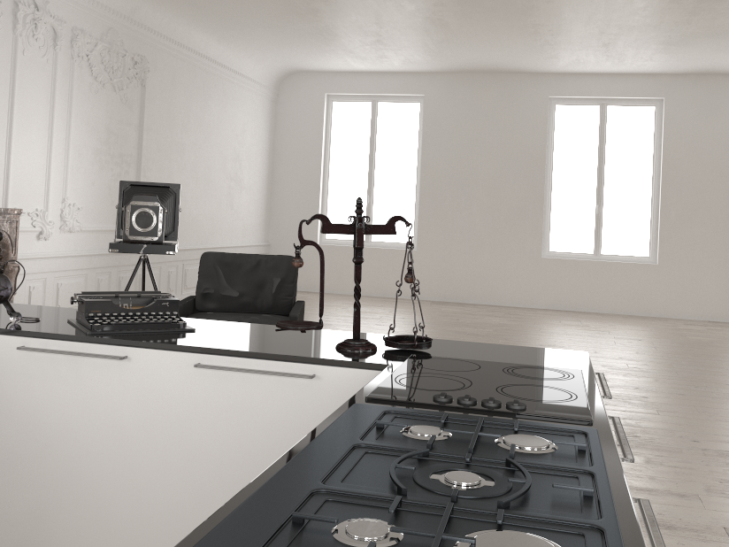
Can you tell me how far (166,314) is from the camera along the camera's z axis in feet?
9.21

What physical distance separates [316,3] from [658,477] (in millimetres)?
6686

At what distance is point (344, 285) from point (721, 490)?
9.65m

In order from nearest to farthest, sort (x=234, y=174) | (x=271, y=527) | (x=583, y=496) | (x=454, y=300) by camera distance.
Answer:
(x=271, y=527), (x=583, y=496), (x=234, y=174), (x=454, y=300)

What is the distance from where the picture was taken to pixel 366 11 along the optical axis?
9.26 m

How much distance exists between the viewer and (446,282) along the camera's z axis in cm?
1307

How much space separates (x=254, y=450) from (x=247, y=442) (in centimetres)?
3

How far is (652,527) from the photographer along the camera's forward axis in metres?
1.28

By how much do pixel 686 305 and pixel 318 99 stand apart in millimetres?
6878

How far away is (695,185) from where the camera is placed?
12.1 metres

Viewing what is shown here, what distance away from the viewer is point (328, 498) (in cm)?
118

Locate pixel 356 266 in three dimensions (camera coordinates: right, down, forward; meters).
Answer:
(-0.03, -0.02, 2.50)

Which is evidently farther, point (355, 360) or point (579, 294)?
point (579, 294)

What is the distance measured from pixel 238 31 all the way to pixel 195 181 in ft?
7.08

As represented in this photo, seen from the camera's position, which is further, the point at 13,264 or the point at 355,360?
the point at 13,264

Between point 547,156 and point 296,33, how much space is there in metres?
4.71

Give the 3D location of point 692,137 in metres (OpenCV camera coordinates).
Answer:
(5.12, -2.12, 12.04)

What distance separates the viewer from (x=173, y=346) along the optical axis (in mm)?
2439

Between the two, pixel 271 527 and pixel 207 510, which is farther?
pixel 207 510

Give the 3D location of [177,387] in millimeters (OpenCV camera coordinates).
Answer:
(-573, 345, 2443)

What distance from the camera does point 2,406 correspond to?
2591mm

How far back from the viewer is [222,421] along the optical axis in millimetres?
2413

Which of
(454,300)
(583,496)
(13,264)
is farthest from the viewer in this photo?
(454,300)
